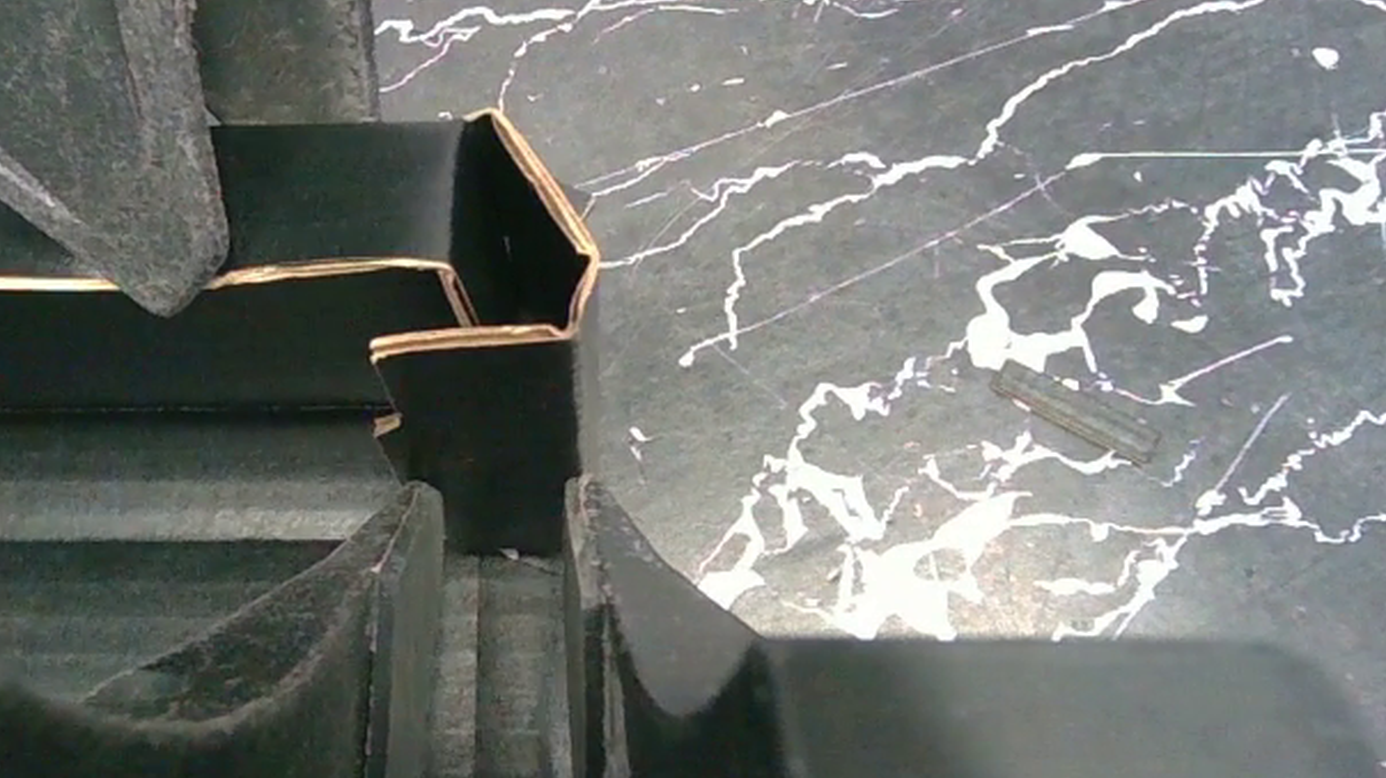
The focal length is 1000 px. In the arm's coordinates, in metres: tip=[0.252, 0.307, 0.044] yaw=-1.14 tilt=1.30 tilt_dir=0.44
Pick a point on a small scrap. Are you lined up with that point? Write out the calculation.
Small scrap: at (1084, 414)
Spot straight below the gripper: (495, 502)
Gap right in the picture ≈ 0.105 m
Gap up in the picture ≈ 0.022 m
Picture right, in the arm's axes = (cos(yaw), sin(yaw)) = (cos(-1.14), sin(-1.14)) = (0.418, -0.909)
Picture up, in the arm's axes = (-sin(yaw), cos(yaw)) = (0.909, 0.418)
Move = gap right × picture right + gap up × picture up = 0.105 × (0.418, -0.909) + 0.022 × (0.909, 0.418) = (0.064, -0.086) m
New position = tip + move = (0.252, 0.307) + (0.064, -0.086) = (0.316, 0.221) m
Distance to move = √(0.064² + (-0.086)²) = 0.107 m
Lined up (within 0.02 m)? 0.107 ≥ 0.02, so no
